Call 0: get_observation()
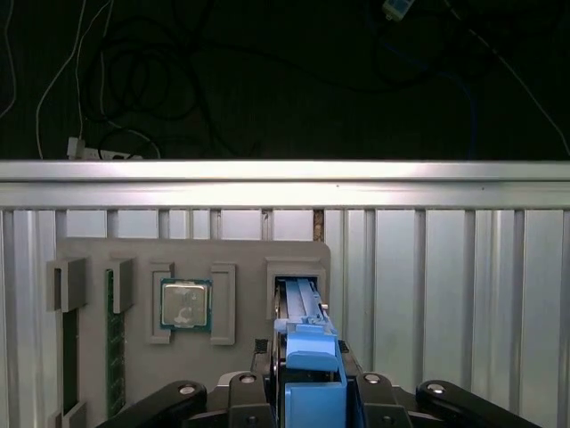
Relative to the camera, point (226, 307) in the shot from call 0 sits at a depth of 25.5 cm.
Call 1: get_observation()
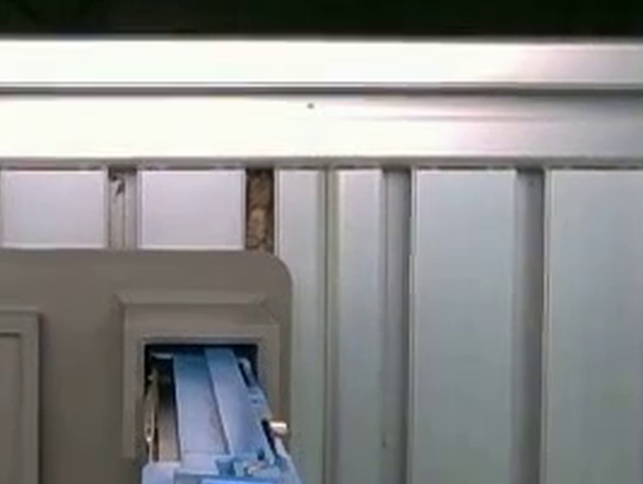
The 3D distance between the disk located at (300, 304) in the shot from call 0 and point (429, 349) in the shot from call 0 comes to 15.8 cm.
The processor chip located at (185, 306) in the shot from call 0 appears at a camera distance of 25.3 cm.
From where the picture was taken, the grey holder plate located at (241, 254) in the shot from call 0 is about 26.4 cm away.
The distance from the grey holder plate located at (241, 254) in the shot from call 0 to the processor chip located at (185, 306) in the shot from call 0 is 5.4 cm.
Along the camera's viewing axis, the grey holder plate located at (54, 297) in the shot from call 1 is 26.1 cm out.
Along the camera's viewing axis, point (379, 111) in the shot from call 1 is 28.4 cm out.
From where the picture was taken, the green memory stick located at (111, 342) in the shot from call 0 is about 24.8 cm away.
